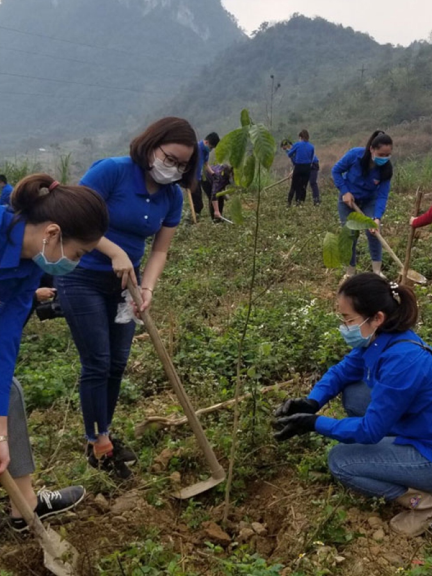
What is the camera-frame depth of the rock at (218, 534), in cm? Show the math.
Opposite edges: (202, 522), (229, 544)
Real span parallel to the image plane ≈ 14.2 cm
Apparent span = √((229 − 202)² + (544 − 522)²) = 35 px
Focal length ≈ 650 px
Depth = focal length × real span ÷ apparent span = 650 × 14.2 ÷ 35 = 263.7 cm
